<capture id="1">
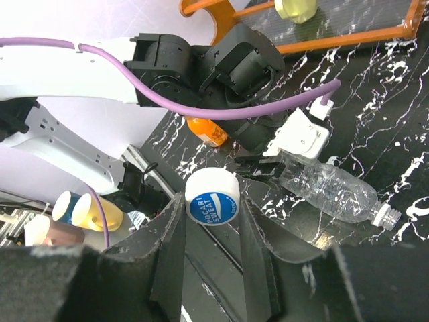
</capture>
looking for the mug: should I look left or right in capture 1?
left
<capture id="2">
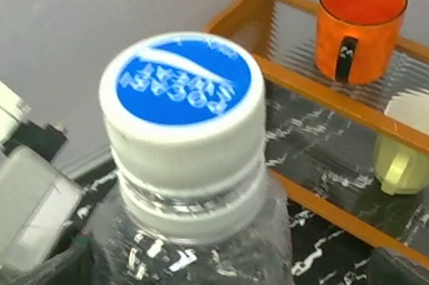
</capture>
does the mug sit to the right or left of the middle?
right
